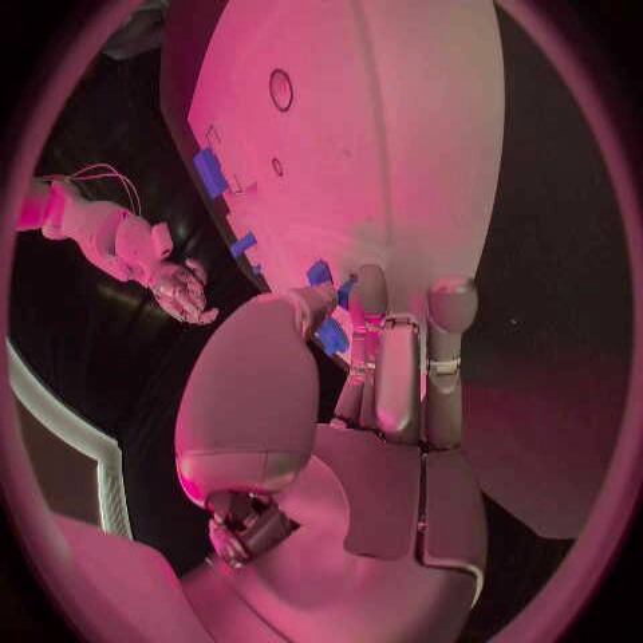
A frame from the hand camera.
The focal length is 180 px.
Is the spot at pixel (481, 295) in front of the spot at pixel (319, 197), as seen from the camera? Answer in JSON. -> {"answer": true}
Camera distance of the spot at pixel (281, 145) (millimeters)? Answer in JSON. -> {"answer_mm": 102}
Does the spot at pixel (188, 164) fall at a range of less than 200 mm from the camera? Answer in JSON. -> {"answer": false}
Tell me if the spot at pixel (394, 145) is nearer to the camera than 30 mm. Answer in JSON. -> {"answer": false}
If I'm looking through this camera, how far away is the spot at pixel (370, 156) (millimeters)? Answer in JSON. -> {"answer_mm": 72}
